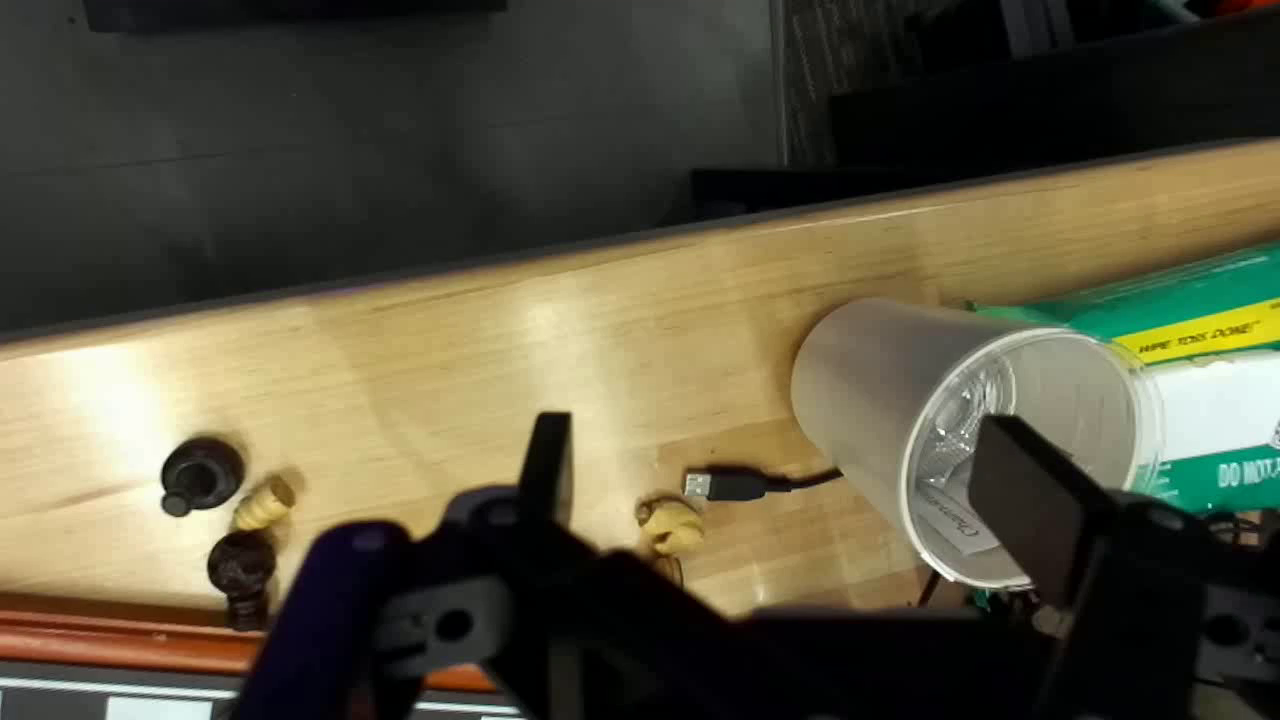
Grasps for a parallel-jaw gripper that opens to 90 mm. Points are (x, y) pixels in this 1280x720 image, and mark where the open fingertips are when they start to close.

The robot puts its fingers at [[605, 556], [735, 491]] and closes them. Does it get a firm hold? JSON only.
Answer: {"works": true}

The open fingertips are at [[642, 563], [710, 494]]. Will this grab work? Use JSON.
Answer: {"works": true}

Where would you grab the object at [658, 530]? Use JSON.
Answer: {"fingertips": [[630, 549], [712, 498]]}

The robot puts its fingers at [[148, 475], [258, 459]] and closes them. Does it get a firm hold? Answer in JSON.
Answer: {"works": true}

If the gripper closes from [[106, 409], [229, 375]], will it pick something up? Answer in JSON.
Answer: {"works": false, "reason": "misses"}

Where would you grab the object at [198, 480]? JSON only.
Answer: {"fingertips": [[135, 488], [271, 458]]}

